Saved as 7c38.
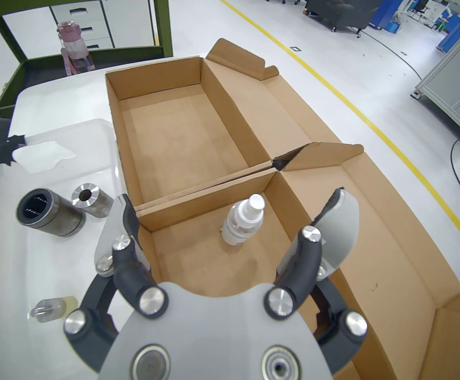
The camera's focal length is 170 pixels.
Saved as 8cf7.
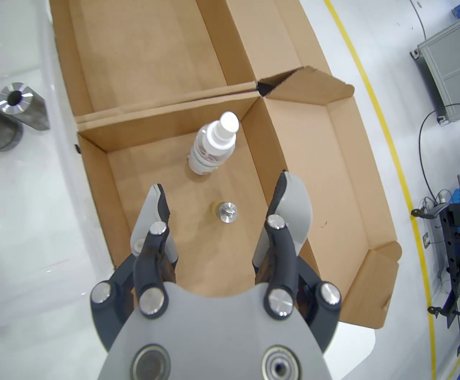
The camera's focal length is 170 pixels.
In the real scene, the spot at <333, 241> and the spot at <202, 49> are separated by 36.9 cm, point to point.
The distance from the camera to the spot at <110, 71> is 23.7 cm.
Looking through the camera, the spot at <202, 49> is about 27.5 cm away.
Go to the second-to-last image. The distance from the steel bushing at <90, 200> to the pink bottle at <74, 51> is 75.2 cm.
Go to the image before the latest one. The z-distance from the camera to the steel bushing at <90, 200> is 23.4 cm.
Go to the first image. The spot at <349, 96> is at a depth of 162.1 cm.
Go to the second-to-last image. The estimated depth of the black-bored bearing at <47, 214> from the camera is 20.2 cm.
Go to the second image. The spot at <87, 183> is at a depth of 15.1 cm.
